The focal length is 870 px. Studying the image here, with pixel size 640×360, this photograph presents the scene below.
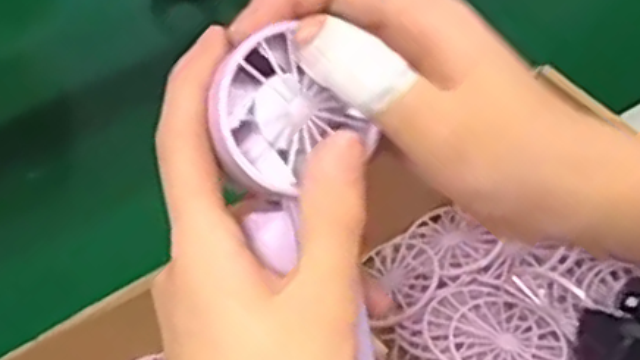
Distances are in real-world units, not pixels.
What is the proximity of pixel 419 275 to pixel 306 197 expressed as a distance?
18.1cm

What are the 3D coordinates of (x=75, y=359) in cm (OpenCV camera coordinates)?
(-10.9, 8.0, 38.1)

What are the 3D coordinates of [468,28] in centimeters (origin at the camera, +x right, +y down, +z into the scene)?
(4.7, -4.8, 28.1)

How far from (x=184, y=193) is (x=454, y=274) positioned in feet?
0.656

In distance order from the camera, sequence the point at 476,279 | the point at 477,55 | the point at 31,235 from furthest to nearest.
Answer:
the point at 31,235, the point at 476,279, the point at 477,55

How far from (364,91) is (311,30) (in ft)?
0.082

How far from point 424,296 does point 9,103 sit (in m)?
0.596

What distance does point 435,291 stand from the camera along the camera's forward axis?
1.400 feet

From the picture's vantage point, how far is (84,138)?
544mm

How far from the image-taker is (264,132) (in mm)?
275

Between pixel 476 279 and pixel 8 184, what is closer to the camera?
pixel 476 279

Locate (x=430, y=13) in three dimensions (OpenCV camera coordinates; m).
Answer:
(0.035, -0.053, 0.279)

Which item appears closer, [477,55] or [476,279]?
[477,55]

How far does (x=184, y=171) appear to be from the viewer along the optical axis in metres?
0.269

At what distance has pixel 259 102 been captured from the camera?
10.72 inches

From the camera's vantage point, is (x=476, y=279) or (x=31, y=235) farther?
(x=31, y=235)

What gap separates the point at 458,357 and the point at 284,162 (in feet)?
0.530

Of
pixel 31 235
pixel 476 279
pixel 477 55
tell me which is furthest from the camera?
pixel 31 235

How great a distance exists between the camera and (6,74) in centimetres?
87.2

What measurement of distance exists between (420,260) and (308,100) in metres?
0.187

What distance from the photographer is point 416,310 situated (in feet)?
1.392

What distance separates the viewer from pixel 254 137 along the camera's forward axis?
27.9 cm

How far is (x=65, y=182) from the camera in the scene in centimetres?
51.2
